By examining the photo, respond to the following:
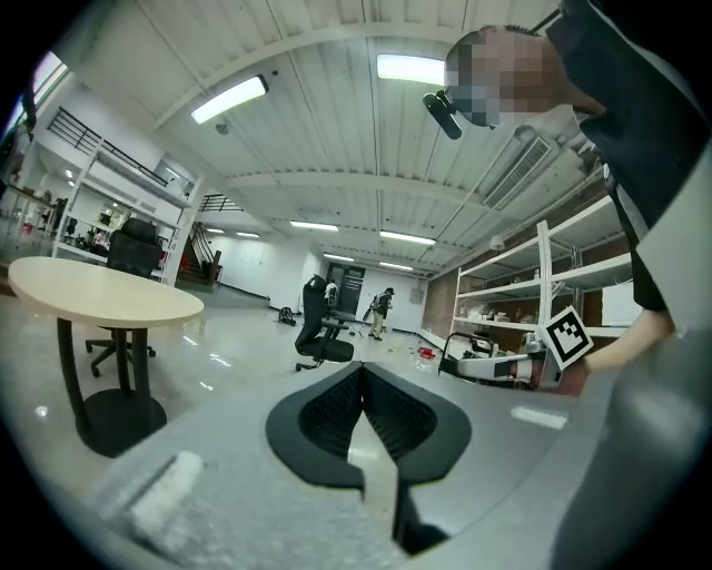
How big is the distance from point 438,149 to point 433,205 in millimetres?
1205

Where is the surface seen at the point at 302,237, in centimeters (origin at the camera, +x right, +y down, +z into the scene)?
(-185.8, -140.1, 523.4)

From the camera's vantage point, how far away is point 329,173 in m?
2.453

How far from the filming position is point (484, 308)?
2.487 metres

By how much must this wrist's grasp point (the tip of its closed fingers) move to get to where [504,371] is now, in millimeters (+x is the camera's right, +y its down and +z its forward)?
(185, 67, 56)

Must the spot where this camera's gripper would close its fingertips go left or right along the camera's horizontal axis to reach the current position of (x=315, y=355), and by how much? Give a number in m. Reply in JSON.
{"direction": "left", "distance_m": 0.397}

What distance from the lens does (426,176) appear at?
7.000ft

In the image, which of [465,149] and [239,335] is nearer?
[465,149]

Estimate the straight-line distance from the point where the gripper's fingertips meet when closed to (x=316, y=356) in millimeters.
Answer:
1479

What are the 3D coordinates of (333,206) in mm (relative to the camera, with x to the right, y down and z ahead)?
(-587, -1678, 3603)

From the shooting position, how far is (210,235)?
5.338 meters

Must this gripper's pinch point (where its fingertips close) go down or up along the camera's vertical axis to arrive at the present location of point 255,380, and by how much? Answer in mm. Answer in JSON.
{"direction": "down", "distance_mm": 893}

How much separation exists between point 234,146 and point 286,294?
4.286m

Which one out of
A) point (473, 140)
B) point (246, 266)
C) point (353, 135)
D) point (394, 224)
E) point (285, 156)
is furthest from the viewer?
point (246, 266)

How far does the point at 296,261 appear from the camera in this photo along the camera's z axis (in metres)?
5.252

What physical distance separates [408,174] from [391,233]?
1.411 m

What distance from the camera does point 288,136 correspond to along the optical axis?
1804 mm

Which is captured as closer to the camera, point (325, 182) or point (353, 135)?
point (353, 135)

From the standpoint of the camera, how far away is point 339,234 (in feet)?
16.306

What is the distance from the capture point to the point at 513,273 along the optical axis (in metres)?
2.183

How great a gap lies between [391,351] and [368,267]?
10.494 ft

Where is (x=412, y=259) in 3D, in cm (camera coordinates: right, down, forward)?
(186.0, -73.0, 574.6)

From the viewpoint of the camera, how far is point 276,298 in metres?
5.291

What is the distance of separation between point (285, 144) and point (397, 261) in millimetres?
4717

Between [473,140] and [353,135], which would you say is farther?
[353,135]

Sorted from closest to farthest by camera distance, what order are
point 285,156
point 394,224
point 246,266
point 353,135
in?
point 353,135, point 285,156, point 394,224, point 246,266

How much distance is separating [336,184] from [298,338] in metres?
2.315
